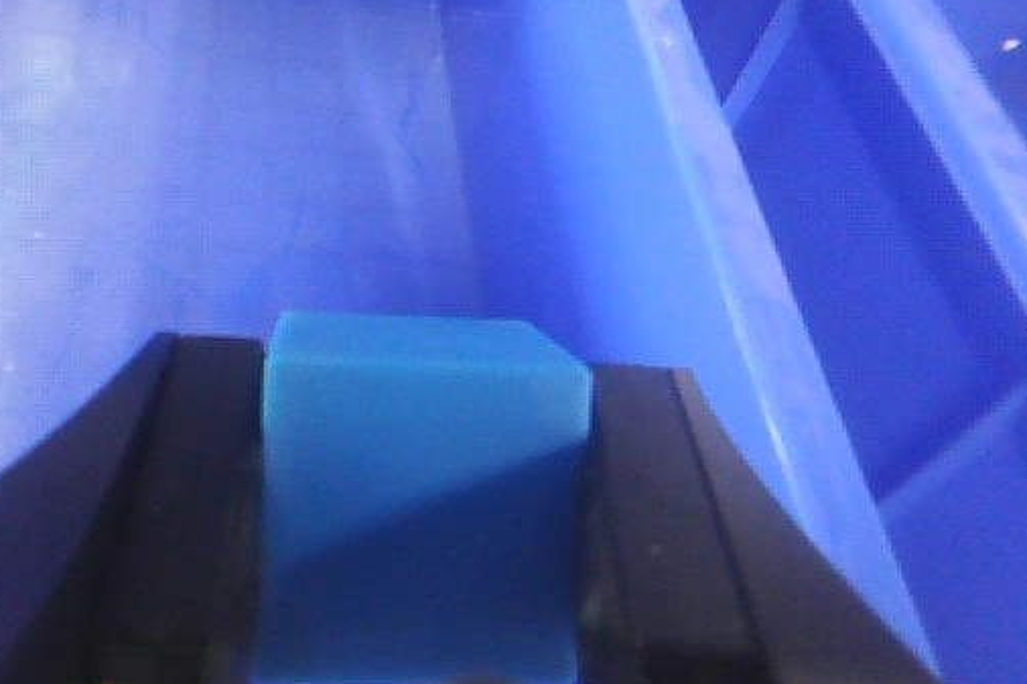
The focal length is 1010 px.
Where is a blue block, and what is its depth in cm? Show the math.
Pixel: (427, 437)
Edge pixels: (419, 682), (429, 319)
Span in pixels = √((429 − 419)² + (682 − 319)²) = 363 px
Actual span ≈ 3.6 cm
Depth = focal length × actual span ÷ span in pixels = 1010 × 3.6 ÷ 363 = 10.0 cm
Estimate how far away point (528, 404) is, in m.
0.096
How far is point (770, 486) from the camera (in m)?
0.211
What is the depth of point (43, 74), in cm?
46.6
